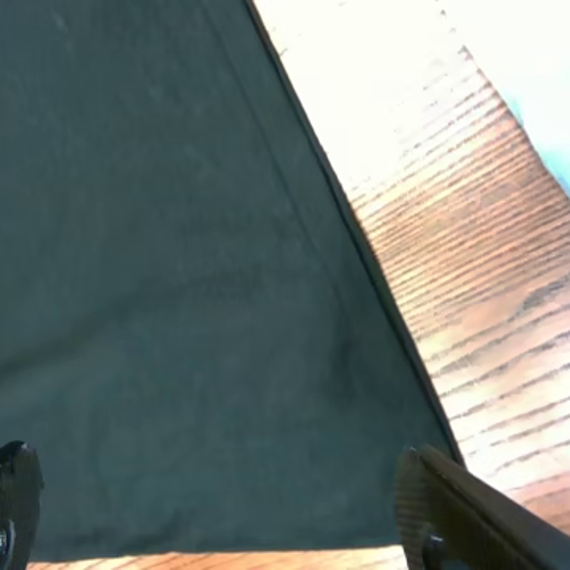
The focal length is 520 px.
Are my finger tips less than 50 centimeters off from the black fabric at (41, 255)? Yes.
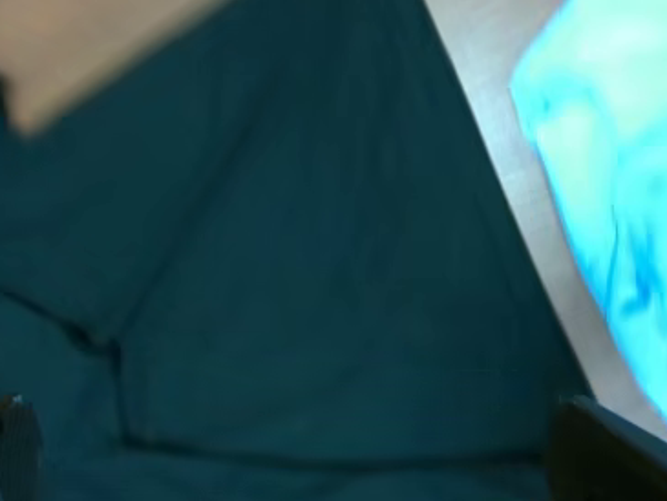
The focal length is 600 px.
Are my finger tips less than 73 centimeters off from the black fabric at (220, 267)? Yes.
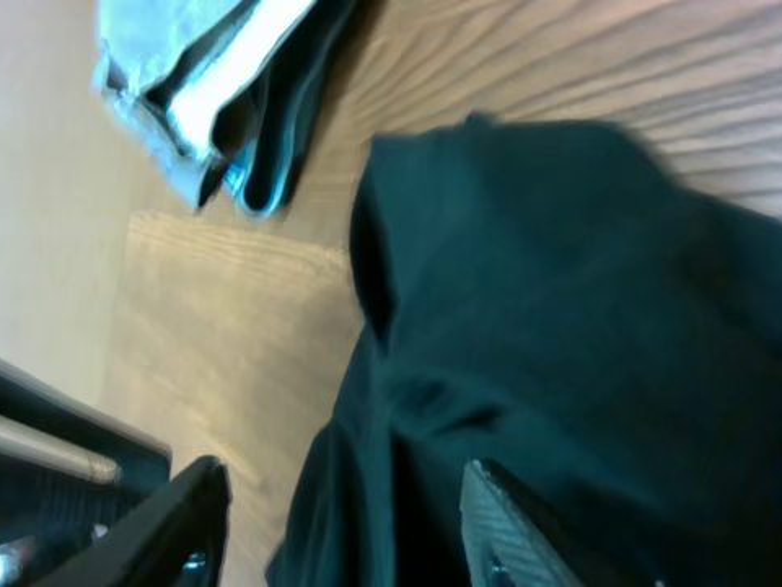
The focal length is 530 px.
Are my finger tips less than 4.4 centimeters off from the dark fabric at (615, 339)? No.
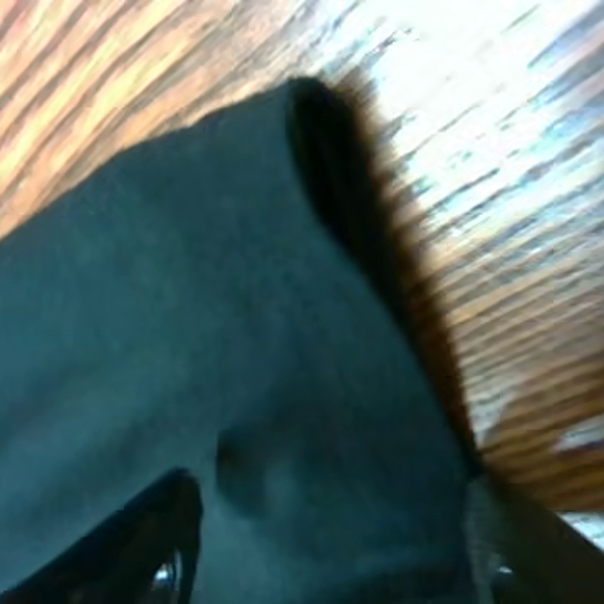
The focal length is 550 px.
Are my finger tips less than 7.8 centimeters off from the black cloth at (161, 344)? Yes.
